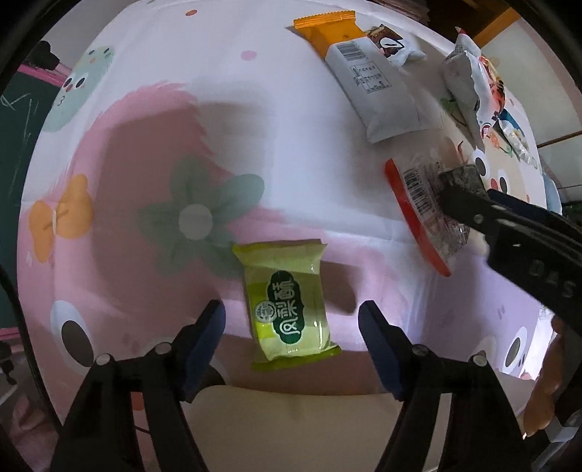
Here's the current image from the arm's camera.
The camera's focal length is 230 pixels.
Where along the depth axis is the spot at column 238, row 338, counting from the camera?
11.8 centimetres.
Compared to the spot at column 210, row 400, how much farther from the lens is the spot at column 198, row 76?
2.7 centimetres.
camera to the spot at column 153, row 364 distance pls
6.1 centimetres.
Distance between the spot at column 198, row 76 and the spot at column 153, row 364 please
17.1 centimetres.
What is the direct line distance between the spot at column 238, row 338 and the spot at column 190, row 223?
7.1 centimetres.
closer to camera: the spot at column 209, row 79 or the spot at column 235, row 410?
The spot at column 235, row 410.
